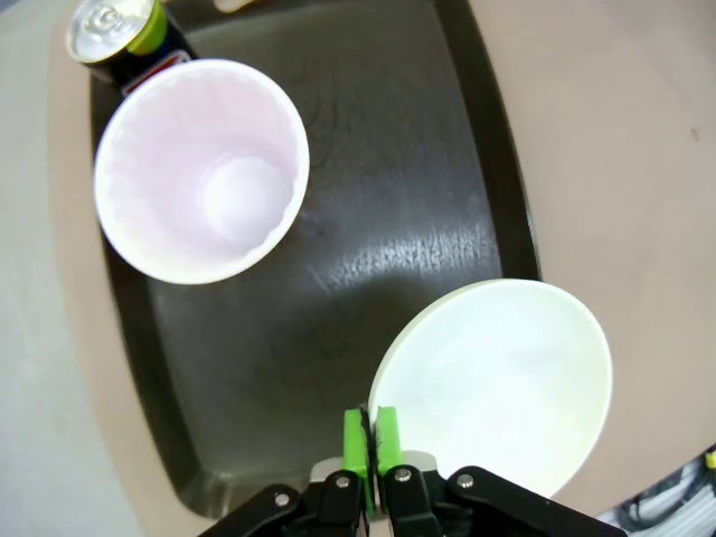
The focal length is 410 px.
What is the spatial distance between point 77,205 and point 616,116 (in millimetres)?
469

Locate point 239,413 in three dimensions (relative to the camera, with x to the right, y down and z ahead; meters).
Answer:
(-0.077, 0.096, 0.269)

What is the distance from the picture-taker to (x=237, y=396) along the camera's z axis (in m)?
0.27

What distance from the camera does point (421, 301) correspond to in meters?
0.28

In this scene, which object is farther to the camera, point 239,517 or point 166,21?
point 166,21

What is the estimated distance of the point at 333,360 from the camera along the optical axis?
27.4 cm

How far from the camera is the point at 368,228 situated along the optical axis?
270 mm

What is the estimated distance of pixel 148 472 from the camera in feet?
0.88

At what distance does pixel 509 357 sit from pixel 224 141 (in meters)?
0.21

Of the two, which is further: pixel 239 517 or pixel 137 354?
pixel 137 354

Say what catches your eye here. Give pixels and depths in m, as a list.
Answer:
- red cup (203, 170): 0.254 m

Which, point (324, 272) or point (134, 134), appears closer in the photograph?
point (134, 134)

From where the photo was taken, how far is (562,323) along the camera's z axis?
146 millimetres

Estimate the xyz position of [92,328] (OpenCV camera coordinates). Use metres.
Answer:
(-0.191, 0.038, 0.259)

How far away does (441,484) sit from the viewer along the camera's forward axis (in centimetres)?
9.0

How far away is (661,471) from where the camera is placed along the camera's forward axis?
0.33 metres

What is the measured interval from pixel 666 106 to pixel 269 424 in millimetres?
500

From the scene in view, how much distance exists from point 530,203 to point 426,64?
0.13m
